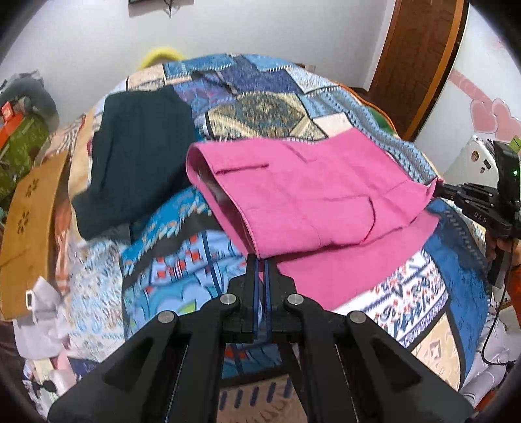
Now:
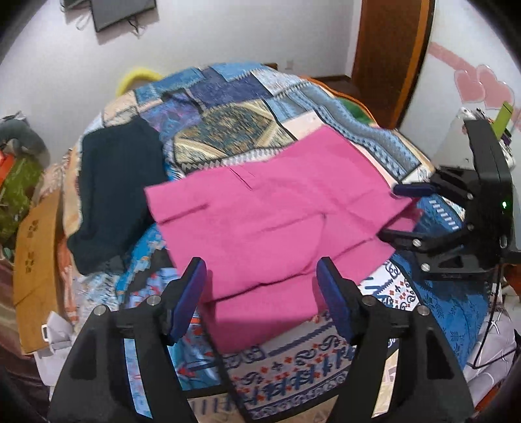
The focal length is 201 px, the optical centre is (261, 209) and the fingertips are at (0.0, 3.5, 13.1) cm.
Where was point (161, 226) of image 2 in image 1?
[217, 176]
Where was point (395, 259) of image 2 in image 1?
[426, 248]
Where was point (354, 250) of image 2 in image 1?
[395, 233]
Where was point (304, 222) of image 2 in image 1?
[355, 200]
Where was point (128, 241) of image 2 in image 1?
[146, 207]
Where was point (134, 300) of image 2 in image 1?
[156, 268]
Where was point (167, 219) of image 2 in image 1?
[224, 170]
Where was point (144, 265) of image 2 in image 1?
[172, 230]
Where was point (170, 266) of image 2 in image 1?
[216, 229]
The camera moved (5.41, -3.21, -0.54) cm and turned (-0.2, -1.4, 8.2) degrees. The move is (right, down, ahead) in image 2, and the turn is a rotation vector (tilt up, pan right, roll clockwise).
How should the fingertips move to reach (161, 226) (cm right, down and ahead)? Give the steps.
Same point in image 1: (217, 176)
Lens distortion: too large to triangulate
Depth ≈ 16.1 cm
Right of the camera ≈ -8.8 cm
Down from the camera ≈ 1.5 cm
Offset = (right, down, depth) - fingertips = (-8.8, 1.5, 16.1) - (0.0, 3.5, 13.1) = (-8.8, -2.0, 3.0) cm
Would closing now pinch that exact spot? no
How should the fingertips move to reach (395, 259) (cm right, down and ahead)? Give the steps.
Same point in image 1: (426, 248)
Lens distortion: too large to triangulate
Depth ≈ 16.1 cm
Right of the camera ≈ 13.2 cm
Down from the camera ≈ 4.9 cm
Offset = (right, down, depth) - fingertips = (13.2, 4.9, 16.1) - (0.0, 3.5, 13.1) = (13.2, 1.4, 3.0) cm
Would closing now pinch that exact spot? no
